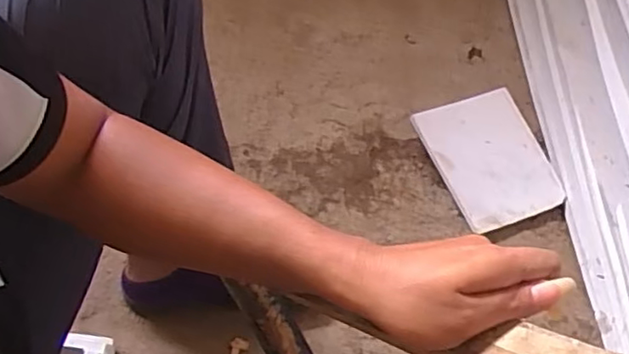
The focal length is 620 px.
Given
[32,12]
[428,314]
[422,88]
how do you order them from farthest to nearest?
1. [422,88]
2. [32,12]
3. [428,314]

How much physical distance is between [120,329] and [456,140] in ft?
1.908

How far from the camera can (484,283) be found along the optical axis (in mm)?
372

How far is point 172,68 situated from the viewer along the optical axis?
1.775 feet

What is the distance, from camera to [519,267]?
1.242 feet

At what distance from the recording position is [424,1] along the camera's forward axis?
3.737 feet

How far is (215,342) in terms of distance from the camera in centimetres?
81.7

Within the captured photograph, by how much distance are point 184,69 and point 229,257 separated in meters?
0.216

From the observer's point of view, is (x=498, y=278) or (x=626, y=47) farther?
(x=626, y=47)

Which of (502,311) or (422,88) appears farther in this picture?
(422,88)

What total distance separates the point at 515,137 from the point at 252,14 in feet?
1.627

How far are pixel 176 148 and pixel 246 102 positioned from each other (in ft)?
1.794

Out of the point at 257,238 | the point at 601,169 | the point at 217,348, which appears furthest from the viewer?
the point at 601,169

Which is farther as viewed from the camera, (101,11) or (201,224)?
(101,11)

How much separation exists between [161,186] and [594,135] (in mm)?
733

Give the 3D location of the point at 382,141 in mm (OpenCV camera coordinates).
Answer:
(109, -58, 994)

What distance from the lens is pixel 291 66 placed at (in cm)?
103.5

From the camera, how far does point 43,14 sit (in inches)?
18.48

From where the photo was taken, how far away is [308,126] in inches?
38.73

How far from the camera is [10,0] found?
1.510 ft

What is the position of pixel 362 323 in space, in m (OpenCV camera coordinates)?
(0.036, 0.109, 0.458)

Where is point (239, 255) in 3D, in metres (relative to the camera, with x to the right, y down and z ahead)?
(-0.051, 0.053, 0.415)

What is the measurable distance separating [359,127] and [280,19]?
0.250 metres
